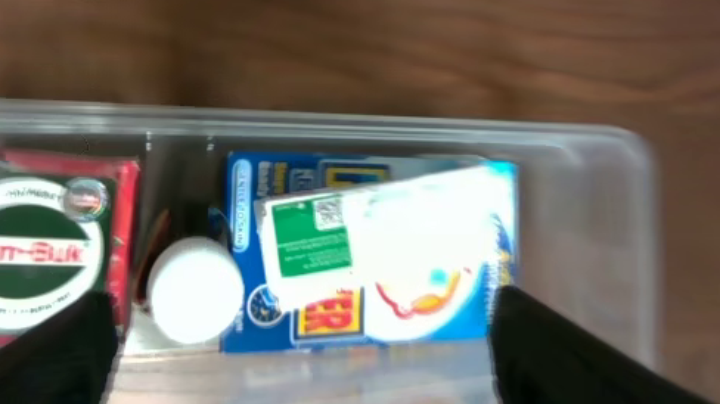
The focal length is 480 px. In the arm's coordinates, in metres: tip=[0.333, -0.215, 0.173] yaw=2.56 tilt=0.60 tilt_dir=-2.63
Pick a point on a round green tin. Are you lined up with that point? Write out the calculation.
Round green tin: at (19, 252)
Spot straight below the gripper: (230, 260)
Offset right in the picture ≈ -0.073 m
Offset up in the picture ≈ -0.002 m
Picture right, in the arm's axes = (cos(yaw), sin(yaw)) = (cos(2.56), sin(2.56)) = (-0.836, 0.549)
Picture up, in the arm's axes = (-sin(yaw), cos(yaw)) = (-0.549, -0.836)
Move = offset right × picture right + offset up × picture up = -0.073 × (-0.836, 0.549) + (-0.002) × (-0.549, -0.836) = (0.062, -0.038) m
Goal = tip + move = (0.333, -0.215) + (0.062, -0.038) = (0.395, -0.253) m
Length of the move = √(0.062² + (-0.038)²) = 0.073 m
Lined up (within 0.02 m)? 0.073 ≥ 0.02, so no
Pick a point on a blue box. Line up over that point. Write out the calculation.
Blue box: at (247, 196)
Spot straight below the gripper: (230, 260)
Offset right in the picture ≈ 0.022 m
Offset up in the picture ≈ 0.018 m
Picture right, in the arm's axes = (cos(yaw), sin(yaw)) = (cos(2.56), sin(2.56)) = (-0.836, 0.549)
Picture up, in the arm's axes = (-sin(yaw), cos(yaw)) = (-0.549, -0.836)
Move = offset right × picture right + offset up × picture up = 0.022 × (-0.836, 0.549) + 0.018 × (-0.549, -0.836) = (-0.028, -0.003) m
Goal = tip + move = (0.333, -0.215) + (-0.028, -0.003) = (0.305, -0.218) m
Length of the move = √((-0.028)² + (-0.003)²) = 0.028 m
Lined up to begin with (within 0.02 m)? 0.028 ≥ 0.02, so no
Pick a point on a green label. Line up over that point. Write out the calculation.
Green label: at (301, 245)
Spot straight below the gripper: (230, 260)
Offset right in the picture ≈ 0.042 m
Offset up in the picture ≈ -0.004 m
Picture right, in the arm's axes = (cos(yaw), sin(yaw)) = (cos(2.56), sin(2.56)) = (-0.836, 0.549)
Picture up, in the arm's axes = (-sin(yaw), cos(yaw)) = (-0.549, -0.836)
Move = offset right × picture right + offset up × picture up = 0.042 × (-0.836, 0.549) + (-0.004) × (-0.549, -0.836) = (-0.033, 0.026) m
Goal = tip + move = (0.333, -0.215) + (-0.033, 0.026) = (0.300, -0.189) m
Length of the move = √((-0.033)² + 0.026²) = 0.042 m
Lined up to begin with (within 0.02 m)? 0.042 ≥ 0.02, so no
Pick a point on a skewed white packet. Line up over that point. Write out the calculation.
Skewed white packet: at (409, 232)
Spot straight below the gripper: (230, 260)
Offset right in the picture ≈ 0.095 m
Offset up in the picture ≈ 0.001 m
Picture right, in the arm's axes = (cos(yaw), sin(yaw)) = (cos(2.56), sin(2.56)) = (-0.836, 0.549)
Picture up, in the arm's axes = (-sin(yaw), cos(yaw)) = (-0.549, -0.836)
Move = offset right × picture right + offset up × picture up = 0.095 × (-0.836, 0.549) + 0.001 × (-0.549, -0.836) = (-0.080, 0.051) m
Goal = tip + move = (0.333, -0.215) + (-0.080, 0.051) = (0.253, -0.164) m
Length of the move = √((-0.080)² + 0.051²) = 0.095 m
Lined up to begin with (within 0.02 m)? 0.095 ≥ 0.02, so no
